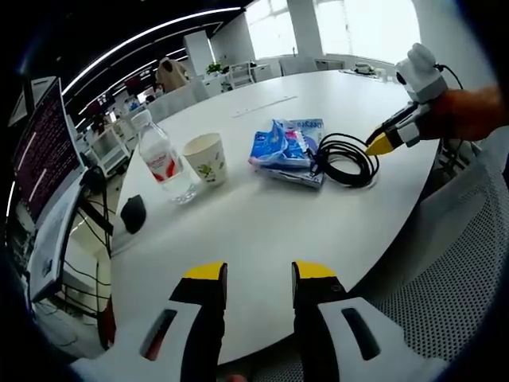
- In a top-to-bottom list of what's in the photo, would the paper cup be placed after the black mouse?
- No.
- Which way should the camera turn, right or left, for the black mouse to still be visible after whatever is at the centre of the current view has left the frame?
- Left.
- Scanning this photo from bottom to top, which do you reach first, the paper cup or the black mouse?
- The black mouse.
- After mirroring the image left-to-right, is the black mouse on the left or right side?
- Right.
